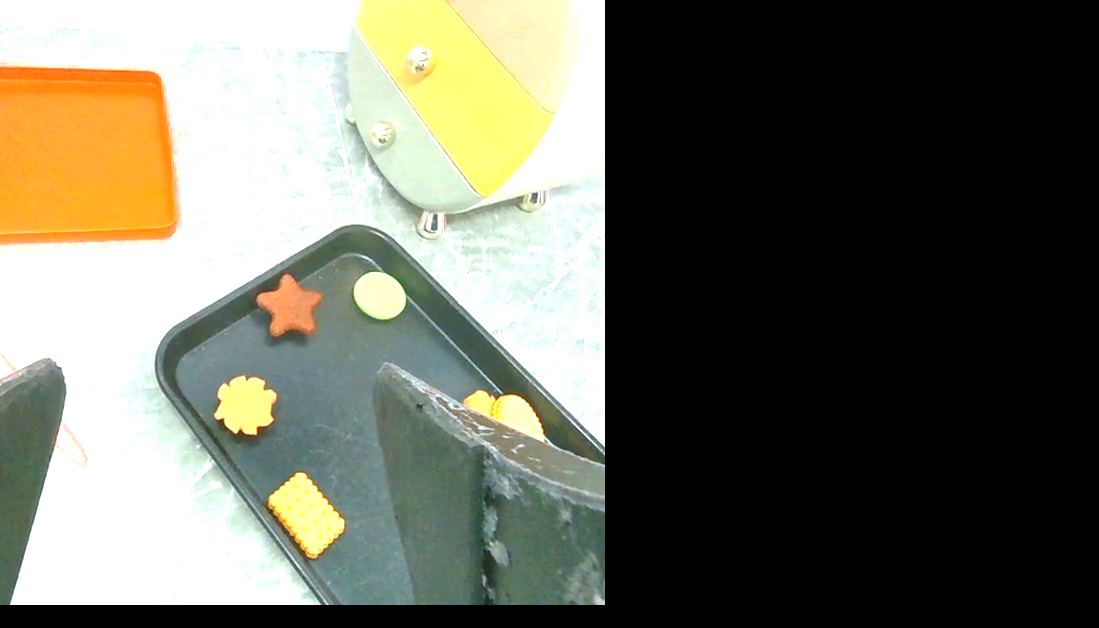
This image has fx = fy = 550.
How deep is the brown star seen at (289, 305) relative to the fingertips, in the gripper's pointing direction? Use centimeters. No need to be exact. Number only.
19
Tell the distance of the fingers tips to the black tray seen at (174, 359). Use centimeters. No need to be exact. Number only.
26
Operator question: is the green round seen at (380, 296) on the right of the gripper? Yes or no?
yes
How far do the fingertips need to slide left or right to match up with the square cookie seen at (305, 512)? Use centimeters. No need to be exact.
5 right
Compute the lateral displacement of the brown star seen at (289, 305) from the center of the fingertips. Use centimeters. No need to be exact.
4 right
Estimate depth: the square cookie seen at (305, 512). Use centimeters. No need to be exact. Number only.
36
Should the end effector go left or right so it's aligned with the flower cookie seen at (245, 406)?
right
